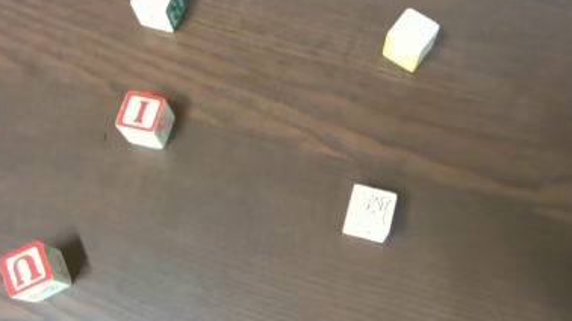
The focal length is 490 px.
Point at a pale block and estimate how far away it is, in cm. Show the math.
Location: (369, 212)
Edges: (364, 238), (376, 188)
Apparent span = sqrt((376 - 364)**2 + (238 - 188)**2) = 51 px
Actual span ~ 3.5 cm
Distance = focal length * actual span / apparent span = 490 * 3.5 / 51 = 33.6 cm
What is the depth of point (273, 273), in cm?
35.4
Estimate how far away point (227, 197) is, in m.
0.37
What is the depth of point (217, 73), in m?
0.41
